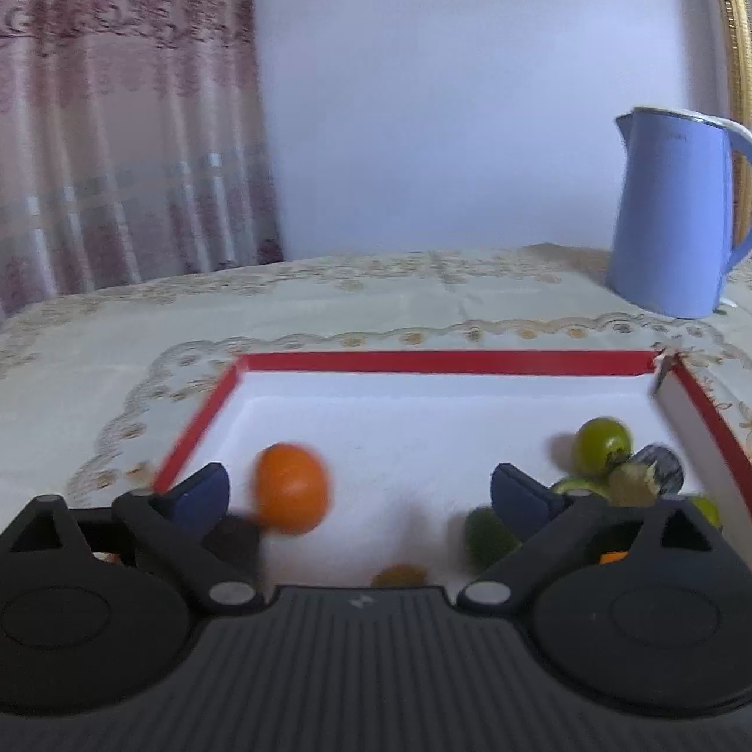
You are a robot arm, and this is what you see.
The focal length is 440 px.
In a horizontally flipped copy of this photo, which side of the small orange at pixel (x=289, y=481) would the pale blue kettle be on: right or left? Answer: Left.
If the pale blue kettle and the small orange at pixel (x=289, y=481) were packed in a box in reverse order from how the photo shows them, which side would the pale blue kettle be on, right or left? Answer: Left.
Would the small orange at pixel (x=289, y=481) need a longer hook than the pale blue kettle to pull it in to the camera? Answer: No.
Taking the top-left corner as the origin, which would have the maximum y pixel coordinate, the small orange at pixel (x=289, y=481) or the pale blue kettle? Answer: The small orange.
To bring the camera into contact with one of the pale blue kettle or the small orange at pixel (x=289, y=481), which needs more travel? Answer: The pale blue kettle.
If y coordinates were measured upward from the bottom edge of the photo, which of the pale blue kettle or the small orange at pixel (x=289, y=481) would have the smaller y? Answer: The small orange.
